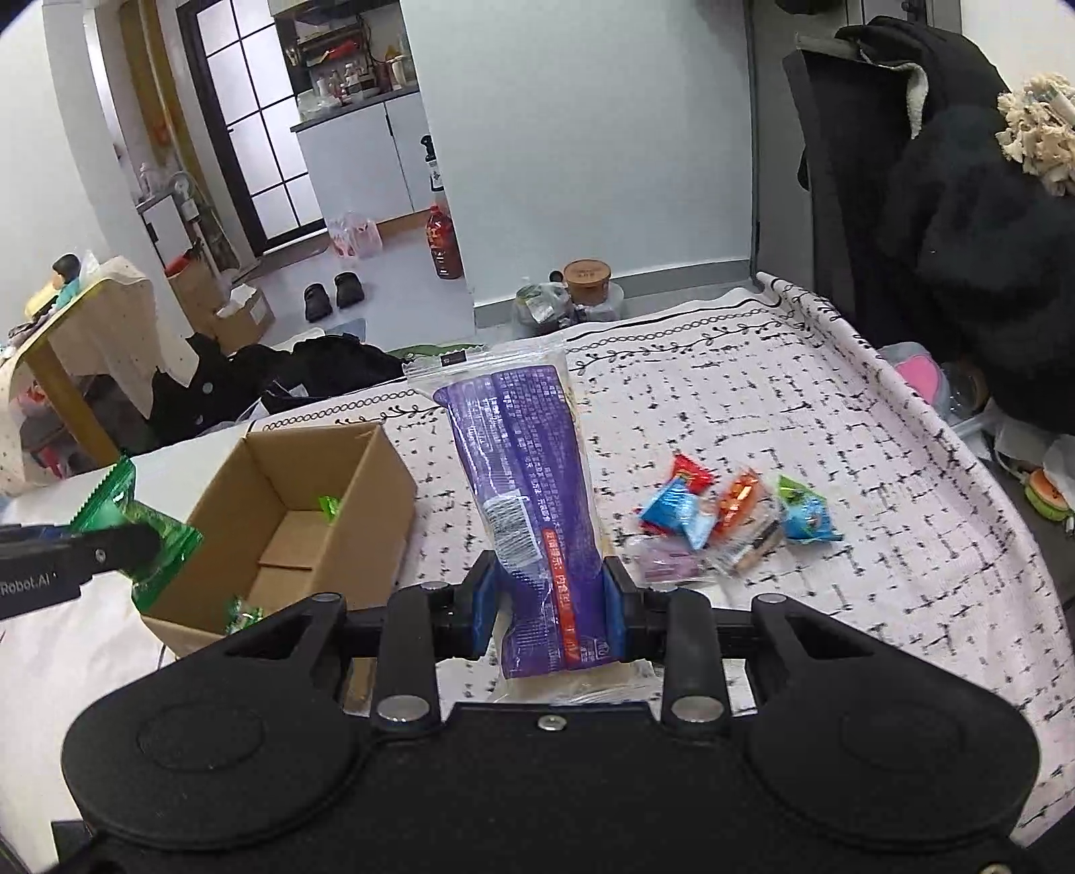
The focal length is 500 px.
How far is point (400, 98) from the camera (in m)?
1.87
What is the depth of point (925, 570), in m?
0.27
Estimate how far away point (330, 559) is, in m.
0.27
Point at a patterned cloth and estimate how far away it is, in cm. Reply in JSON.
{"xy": [766, 380], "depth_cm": 44.1}
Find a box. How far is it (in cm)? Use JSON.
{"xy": [248, 316], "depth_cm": 165.4}
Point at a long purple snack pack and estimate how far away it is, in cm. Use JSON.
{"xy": [512, 426], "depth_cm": 13.2}
